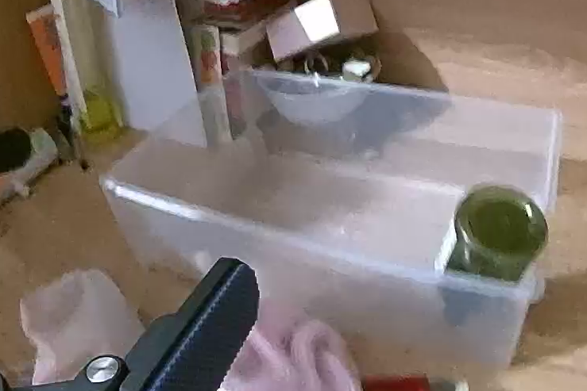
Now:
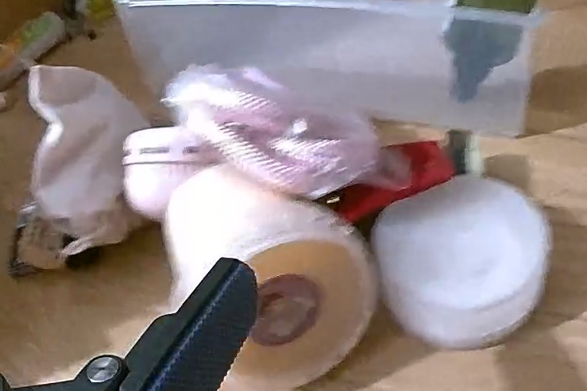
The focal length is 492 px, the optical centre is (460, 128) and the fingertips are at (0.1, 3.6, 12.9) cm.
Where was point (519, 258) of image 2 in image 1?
out of view
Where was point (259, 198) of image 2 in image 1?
out of view
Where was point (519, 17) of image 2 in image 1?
[513, 287]
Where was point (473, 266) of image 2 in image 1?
out of view
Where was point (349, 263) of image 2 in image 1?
out of view
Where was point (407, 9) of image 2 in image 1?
[399, 270]
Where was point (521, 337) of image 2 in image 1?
out of view
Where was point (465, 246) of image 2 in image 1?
out of view
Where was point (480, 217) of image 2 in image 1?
out of view
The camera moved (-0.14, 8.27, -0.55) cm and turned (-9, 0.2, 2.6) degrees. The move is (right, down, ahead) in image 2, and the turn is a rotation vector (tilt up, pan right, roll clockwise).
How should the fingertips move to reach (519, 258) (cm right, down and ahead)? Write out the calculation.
Same point in image 1: out of view, so can't triangulate
Estimated depth: about 16.8 cm
Right of the camera: about 2.1 cm
Down from the camera: about 4.6 cm
Offset = (right, down, depth) - fingertips = (2.1, 4.6, 16.8) - (0.1, 3.6, 12.9) = (2.0, 1.0, 3.9) cm
Between the fingers? no
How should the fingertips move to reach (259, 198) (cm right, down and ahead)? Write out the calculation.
Same point in image 1: out of view, so can't triangulate
Estimated depth: about 15.5 cm
Right of the camera: about -6.8 cm
Down from the camera: about 2.4 cm
Offset = (right, down, depth) - fingertips = (-6.8, 2.4, 15.5) - (0.1, 3.6, 12.9) = (-6.9, -1.2, 2.6) cm
Between the fingers? no
